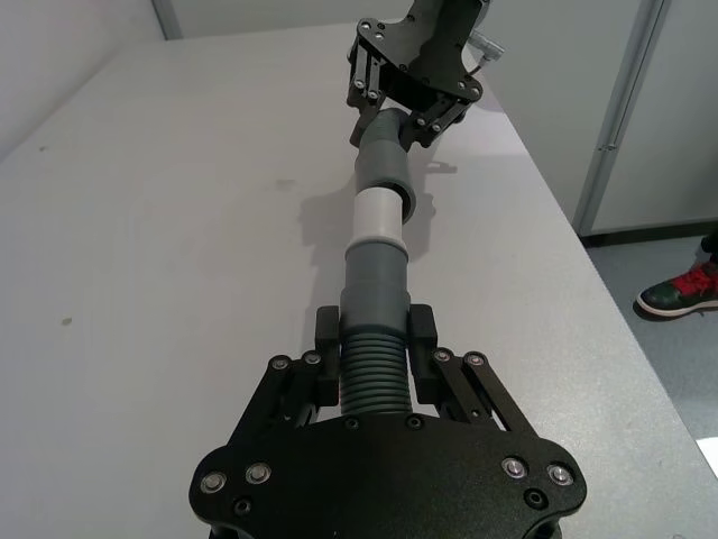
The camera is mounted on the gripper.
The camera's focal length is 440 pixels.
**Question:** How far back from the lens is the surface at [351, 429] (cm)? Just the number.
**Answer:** 11.4

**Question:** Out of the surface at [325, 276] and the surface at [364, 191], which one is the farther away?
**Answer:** surface at [325, 276]

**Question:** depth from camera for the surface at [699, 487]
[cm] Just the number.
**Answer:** 17.3

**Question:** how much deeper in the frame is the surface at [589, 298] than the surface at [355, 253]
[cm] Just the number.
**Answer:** 6.5

